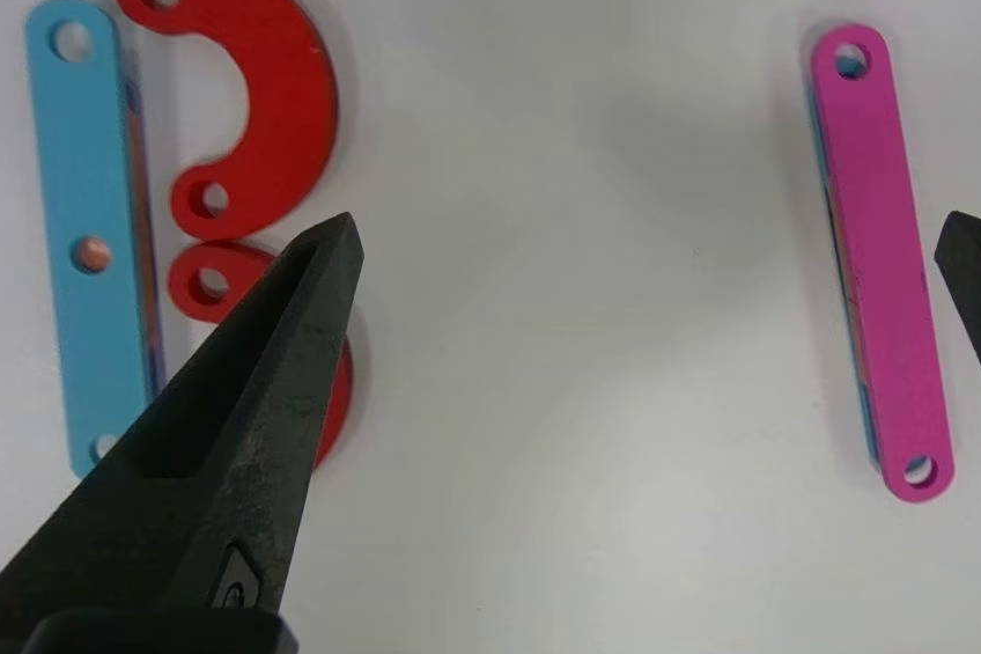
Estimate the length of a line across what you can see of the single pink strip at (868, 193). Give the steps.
Actual size ≈ 13.1 cm
Opposite edges: (840, 24), (920, 501)
Size in the image = √((920 − 840)² + (501 − 24)²) = 484 px
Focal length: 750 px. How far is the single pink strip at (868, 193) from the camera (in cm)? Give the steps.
Distance = focal length × actual size ÷ size in the image = 750 × 13.1 ÷ 484 = 20.3 cm
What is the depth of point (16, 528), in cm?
20.1
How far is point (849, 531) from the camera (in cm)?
21.8
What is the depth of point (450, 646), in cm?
21.4
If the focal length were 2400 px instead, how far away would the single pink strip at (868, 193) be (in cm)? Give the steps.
Distance = focal length × actual size ÷ size in the image = 2400 × 13.1 ÷ 484 = 65.0 cm
